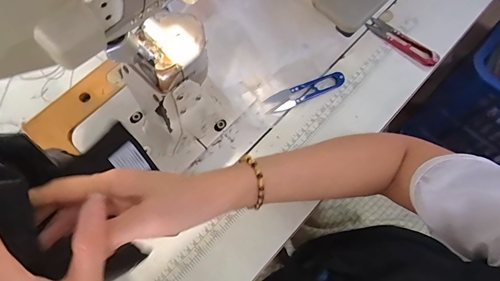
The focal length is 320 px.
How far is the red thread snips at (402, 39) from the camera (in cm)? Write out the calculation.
Endpoints: (365, 22), (435, 64)
Physical span ≈ 12.2 cm
Apparent span = sqrt((435 - 365)^2 + (64 - 22)^2) = 82 px
Distance = focal length * physical span / apparent span = 320 * 12.2 / 82 = 47.6 cm
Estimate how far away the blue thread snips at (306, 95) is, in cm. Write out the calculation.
Endpoints: (266, 112), (344, 77)
Physical span ≈ 12.1 cm
Apparent span = sqrt((344 - 266)^2 + (112 - 77)^2) = 85 px
Distance = focal length * physical span / apparent span = 320 * 12.1 / 85 = 45.6 cm
